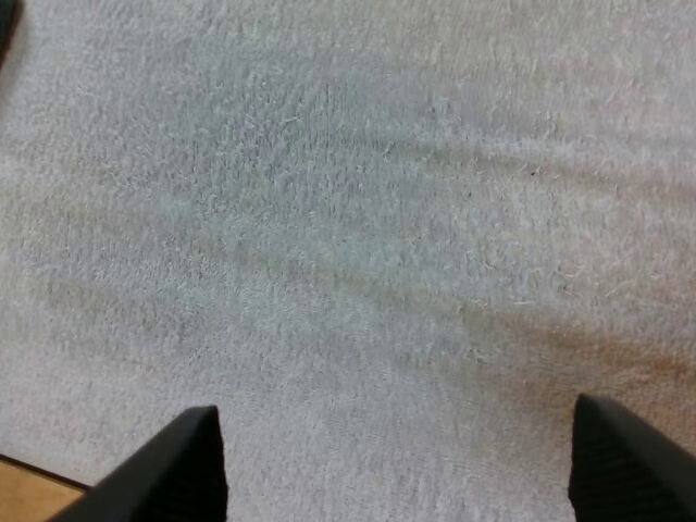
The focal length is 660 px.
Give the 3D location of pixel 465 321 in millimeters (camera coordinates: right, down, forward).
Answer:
(50, 23, 300)

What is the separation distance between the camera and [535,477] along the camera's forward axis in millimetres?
285

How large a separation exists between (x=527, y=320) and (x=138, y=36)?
0.265 m

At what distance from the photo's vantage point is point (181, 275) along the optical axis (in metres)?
0.360

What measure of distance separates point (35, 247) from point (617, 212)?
326 mm

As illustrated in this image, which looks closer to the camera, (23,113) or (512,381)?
(512,381)

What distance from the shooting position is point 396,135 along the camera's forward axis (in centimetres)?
31.9

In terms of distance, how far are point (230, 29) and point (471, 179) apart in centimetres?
15.6

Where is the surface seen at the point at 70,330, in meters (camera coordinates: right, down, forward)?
(-0.165, 0.034, 0.386)

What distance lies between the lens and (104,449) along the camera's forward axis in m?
0.369

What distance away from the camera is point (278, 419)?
333 mm

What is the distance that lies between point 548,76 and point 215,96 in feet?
0.563

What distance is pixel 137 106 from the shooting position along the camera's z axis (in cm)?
37.6

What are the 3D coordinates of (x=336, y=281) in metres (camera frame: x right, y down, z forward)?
(-0.010, 0.005, 0.326)

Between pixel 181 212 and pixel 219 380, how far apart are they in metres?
0.093

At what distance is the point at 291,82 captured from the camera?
340 millimetres

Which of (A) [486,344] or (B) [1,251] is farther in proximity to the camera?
(B) [1,251]

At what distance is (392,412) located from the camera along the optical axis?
31.1 cm

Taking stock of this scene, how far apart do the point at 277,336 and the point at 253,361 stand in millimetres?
19

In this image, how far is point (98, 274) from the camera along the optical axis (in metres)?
0.382

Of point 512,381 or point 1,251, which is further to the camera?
point 1,251
